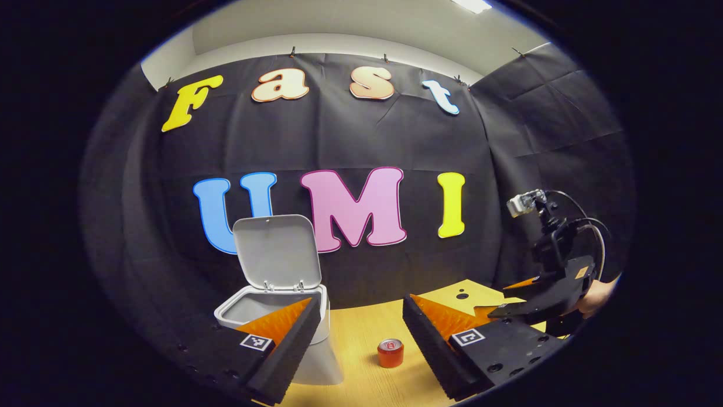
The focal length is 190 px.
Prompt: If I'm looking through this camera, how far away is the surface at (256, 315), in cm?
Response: About 31.2 cm.

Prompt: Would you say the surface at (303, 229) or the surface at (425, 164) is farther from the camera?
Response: The surface at (425, 164).

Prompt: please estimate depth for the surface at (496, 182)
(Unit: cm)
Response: About 76.9 cm.

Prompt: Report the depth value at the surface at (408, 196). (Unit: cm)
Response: About 67.1 cm.

